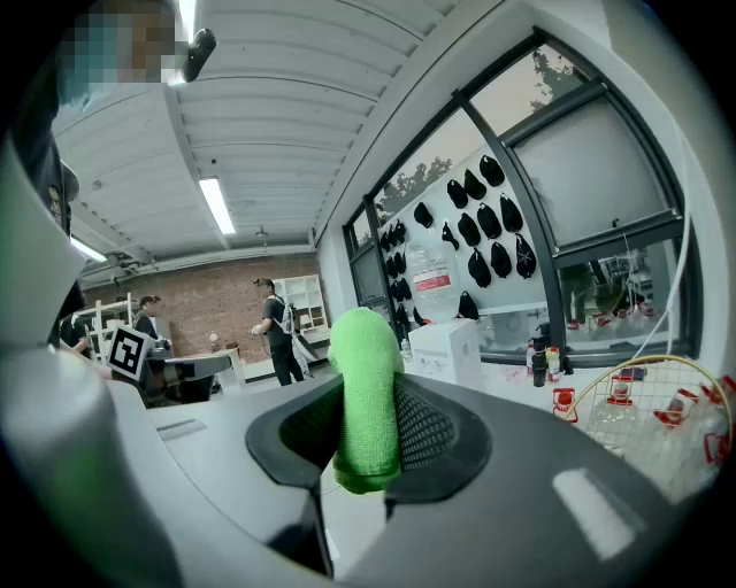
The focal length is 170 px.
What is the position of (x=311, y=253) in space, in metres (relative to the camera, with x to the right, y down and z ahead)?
(-1.393, -0.883, 3.955)

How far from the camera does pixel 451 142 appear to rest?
117.1 centimetres

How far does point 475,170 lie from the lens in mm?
1050

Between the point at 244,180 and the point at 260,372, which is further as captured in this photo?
the point at 260,372

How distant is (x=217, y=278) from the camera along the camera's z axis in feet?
9.708

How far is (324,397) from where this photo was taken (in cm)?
7.6

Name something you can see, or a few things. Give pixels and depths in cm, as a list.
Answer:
- green cloth [366, 385]: 8.7 cm

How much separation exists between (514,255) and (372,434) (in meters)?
1.353

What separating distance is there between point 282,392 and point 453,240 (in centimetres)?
156.8

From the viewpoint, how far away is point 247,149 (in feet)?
4.428

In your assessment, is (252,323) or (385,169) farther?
(252,323)

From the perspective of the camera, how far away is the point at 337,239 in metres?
3.163

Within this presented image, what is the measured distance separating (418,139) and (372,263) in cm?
167.8

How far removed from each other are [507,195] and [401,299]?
149.6 cm

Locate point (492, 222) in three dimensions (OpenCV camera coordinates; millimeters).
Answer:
(837, -465, 994)

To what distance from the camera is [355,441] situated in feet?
0.256

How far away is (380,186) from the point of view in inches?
84.67

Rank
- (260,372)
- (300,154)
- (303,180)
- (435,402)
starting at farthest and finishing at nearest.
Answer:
(260,372), (303,180), (300,154), (435,402)
